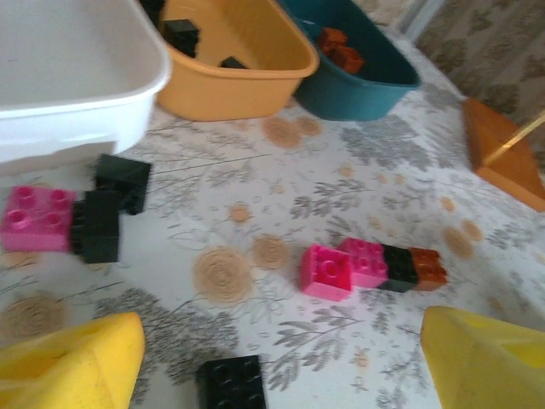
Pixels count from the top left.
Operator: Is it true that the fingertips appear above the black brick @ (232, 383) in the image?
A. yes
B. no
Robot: A
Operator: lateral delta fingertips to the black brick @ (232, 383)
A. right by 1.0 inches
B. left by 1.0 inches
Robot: B
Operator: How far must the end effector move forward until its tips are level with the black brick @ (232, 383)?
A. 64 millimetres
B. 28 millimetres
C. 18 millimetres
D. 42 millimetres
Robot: D
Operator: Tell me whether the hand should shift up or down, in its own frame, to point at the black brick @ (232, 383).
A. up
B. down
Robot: B
